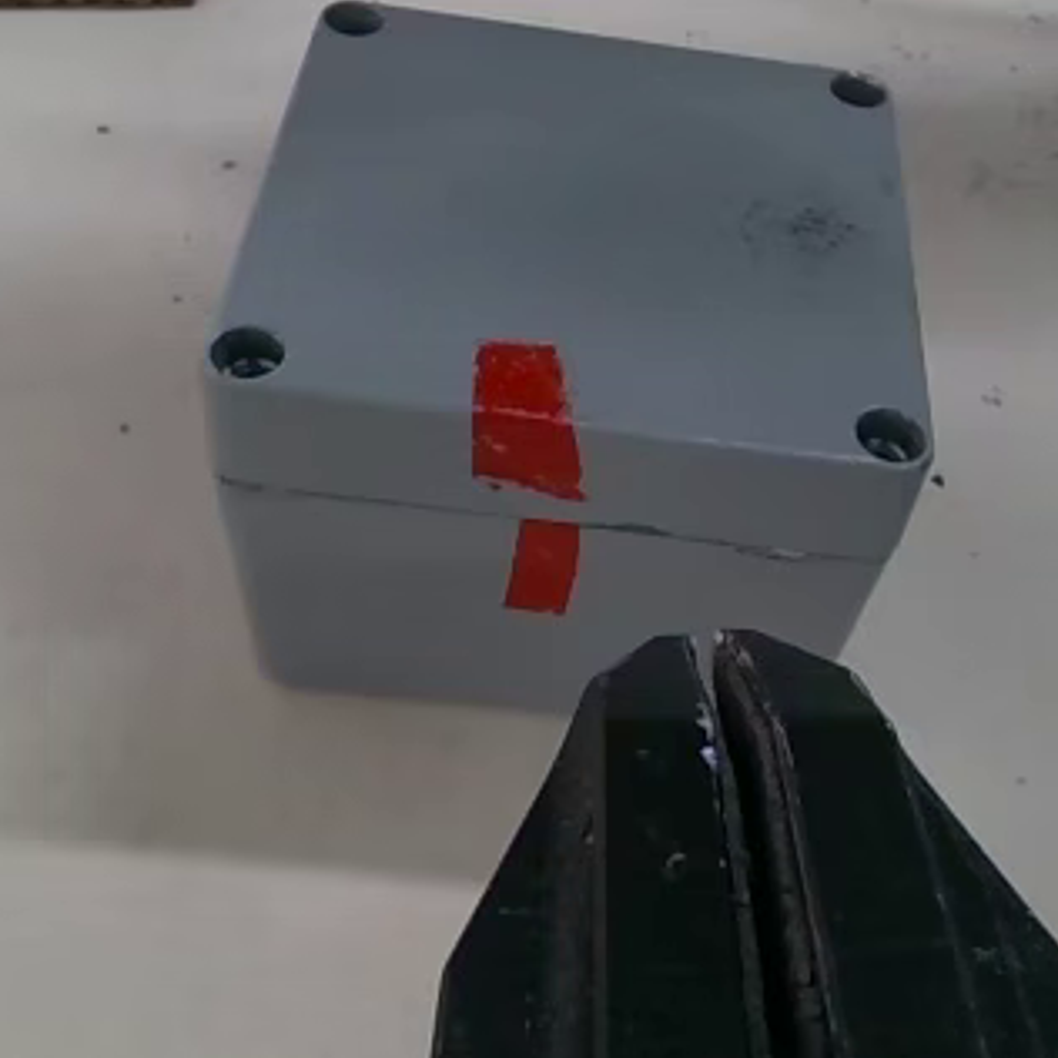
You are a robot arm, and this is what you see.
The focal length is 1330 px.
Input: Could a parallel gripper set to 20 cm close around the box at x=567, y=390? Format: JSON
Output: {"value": true}
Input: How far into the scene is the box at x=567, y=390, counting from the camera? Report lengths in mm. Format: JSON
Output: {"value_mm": 136}
